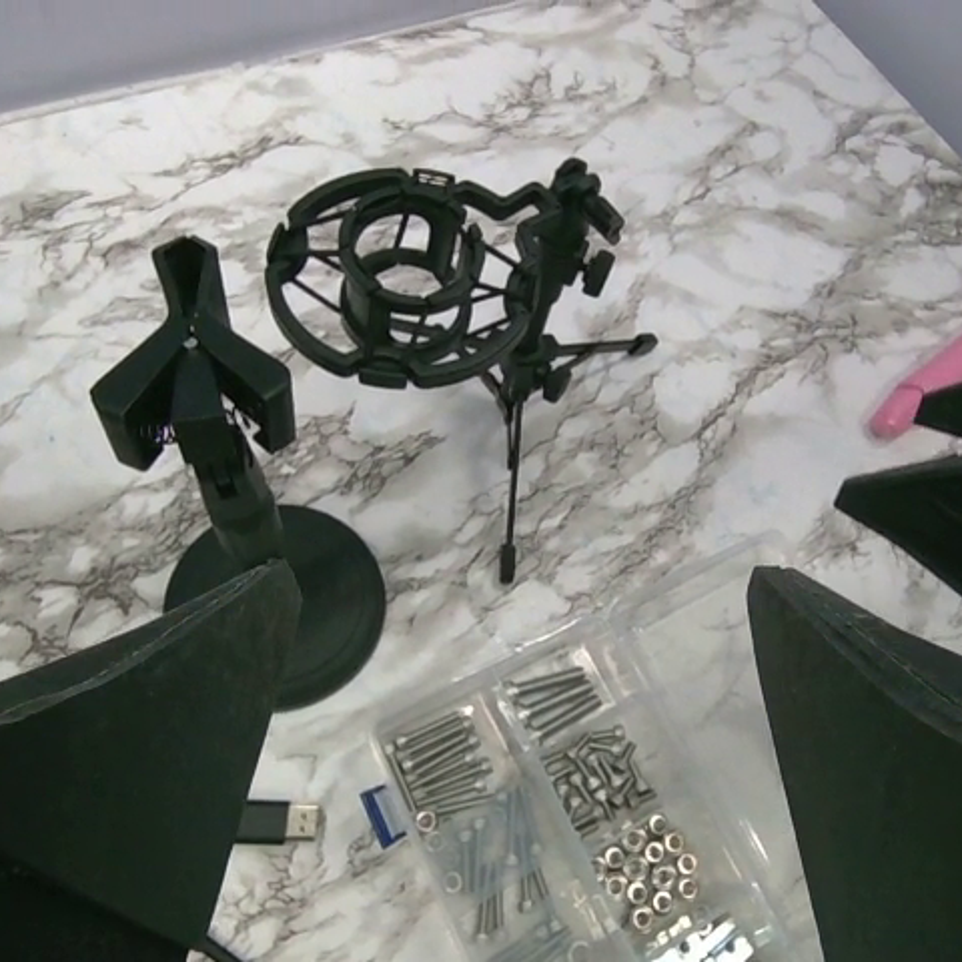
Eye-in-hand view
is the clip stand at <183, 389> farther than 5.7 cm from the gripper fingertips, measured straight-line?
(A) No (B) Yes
(B) Yes
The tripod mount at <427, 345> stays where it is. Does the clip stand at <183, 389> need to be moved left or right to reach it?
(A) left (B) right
(B) right
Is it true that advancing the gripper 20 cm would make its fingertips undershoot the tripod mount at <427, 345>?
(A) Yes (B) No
(B) No
